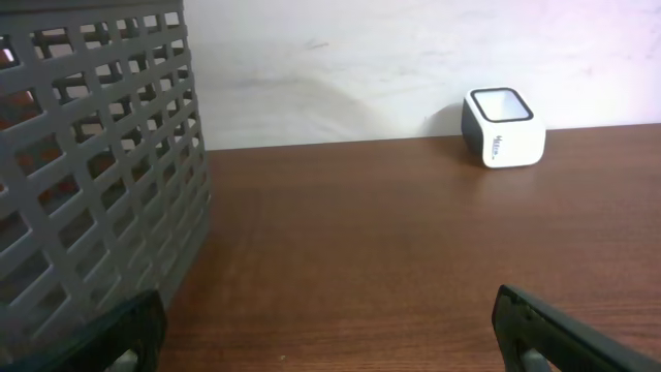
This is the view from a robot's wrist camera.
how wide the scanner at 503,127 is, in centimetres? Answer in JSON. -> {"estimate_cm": 12}
